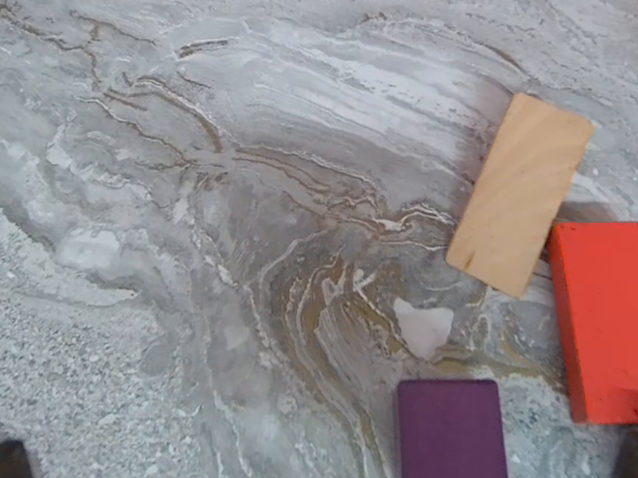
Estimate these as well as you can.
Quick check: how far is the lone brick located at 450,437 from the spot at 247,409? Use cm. 7.1cm.
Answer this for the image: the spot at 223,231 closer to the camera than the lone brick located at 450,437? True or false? False.
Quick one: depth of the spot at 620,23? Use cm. 24.6cm.
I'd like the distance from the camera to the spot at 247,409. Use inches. 8.5in.
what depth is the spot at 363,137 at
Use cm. 24.0cm.
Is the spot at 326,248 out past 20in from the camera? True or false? False.
